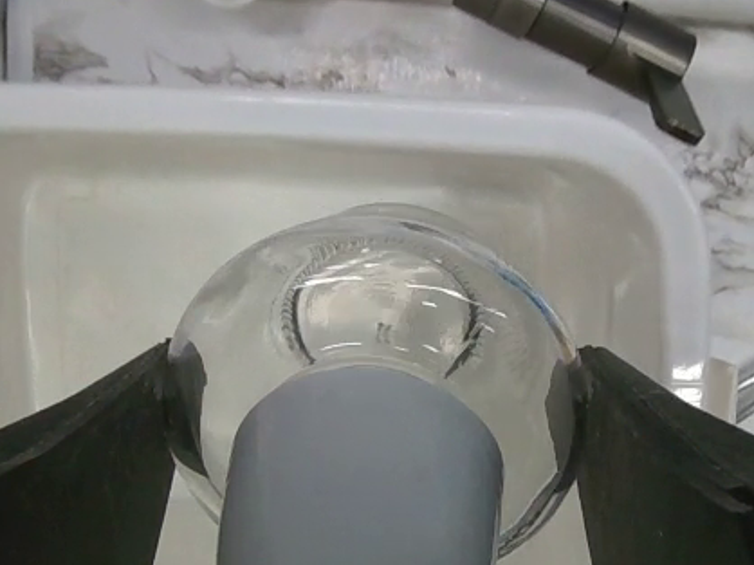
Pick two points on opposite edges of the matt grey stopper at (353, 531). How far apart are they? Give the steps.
Physical size ≈ 4.2 cm
Edges: (220, 531), (496, 531)
Size in pixels = 496 − 220 = 276 px
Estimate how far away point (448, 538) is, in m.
0.10
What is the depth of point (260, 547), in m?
0.10
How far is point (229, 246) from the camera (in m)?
0.38
